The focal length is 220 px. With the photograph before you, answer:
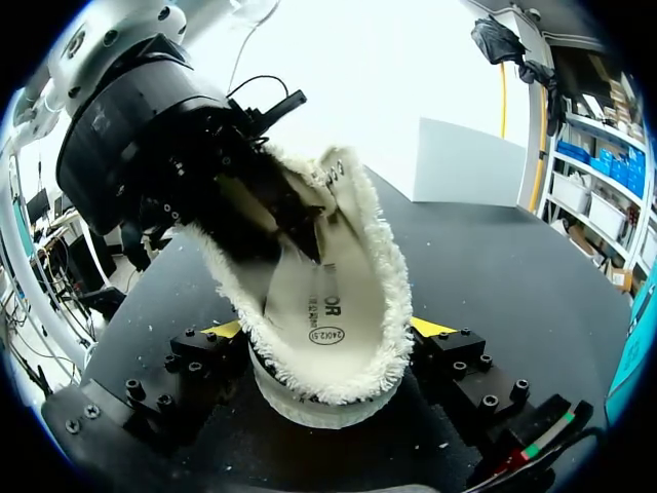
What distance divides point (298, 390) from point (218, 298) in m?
0.115

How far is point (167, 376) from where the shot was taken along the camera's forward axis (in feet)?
0.157

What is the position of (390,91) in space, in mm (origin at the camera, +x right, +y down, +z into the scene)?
(401, -1003, 1136)

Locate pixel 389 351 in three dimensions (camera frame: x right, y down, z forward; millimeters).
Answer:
(22, 40, 72)

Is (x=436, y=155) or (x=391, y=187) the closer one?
(x=436, y=155)

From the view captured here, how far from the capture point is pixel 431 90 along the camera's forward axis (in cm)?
111.6

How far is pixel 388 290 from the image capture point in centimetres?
8.5

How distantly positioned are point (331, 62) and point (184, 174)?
147.4 centimetres

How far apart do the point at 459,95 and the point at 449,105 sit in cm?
14.6

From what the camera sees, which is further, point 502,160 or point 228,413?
point 502,160

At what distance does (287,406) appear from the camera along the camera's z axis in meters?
0.067

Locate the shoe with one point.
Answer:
[385, 298]

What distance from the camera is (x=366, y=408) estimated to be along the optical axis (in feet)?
0.216

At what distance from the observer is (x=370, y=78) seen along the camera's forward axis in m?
1.090

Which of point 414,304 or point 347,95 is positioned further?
point 347,95

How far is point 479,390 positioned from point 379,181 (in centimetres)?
44.2

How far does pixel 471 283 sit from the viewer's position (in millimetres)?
158

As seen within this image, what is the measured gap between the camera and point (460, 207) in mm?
319
